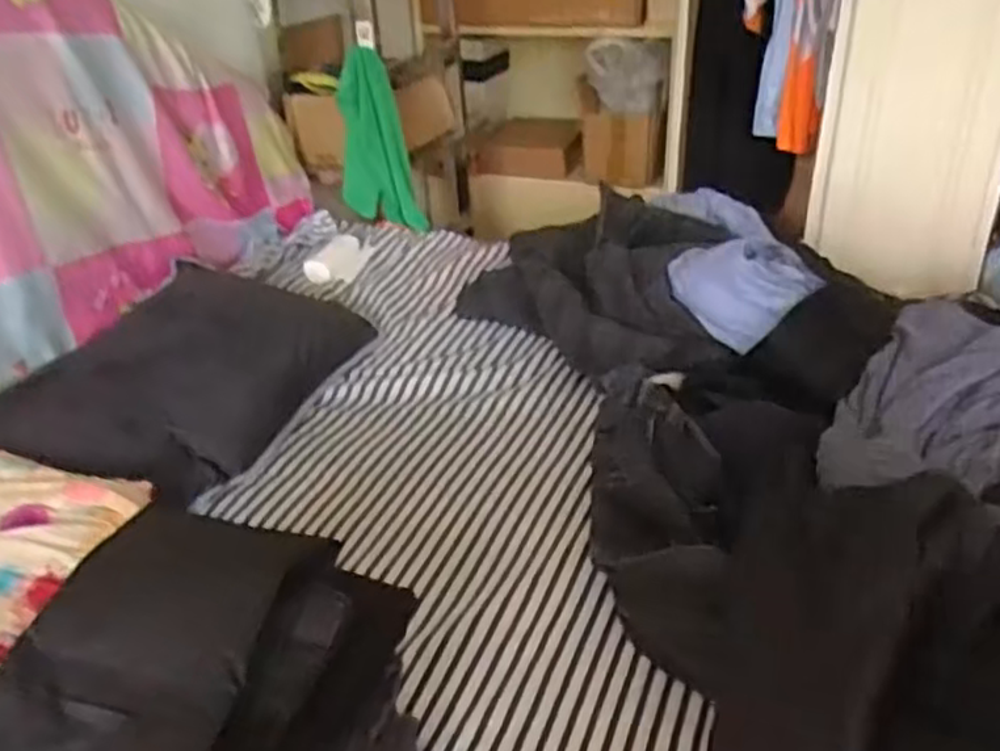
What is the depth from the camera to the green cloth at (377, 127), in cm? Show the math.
Edge pixels: (351, 45), (400, 225)
Actual size parallel to the image plane ~ 38.3 cm
Size in the image = sqrt((400 - 351)**2 + (225 - 45)**2) = 187 px
Focal length ~ 870 px
Depth = focal length * actual size / size in the image = 870 * 38.3 / 187 = 178.2 cm
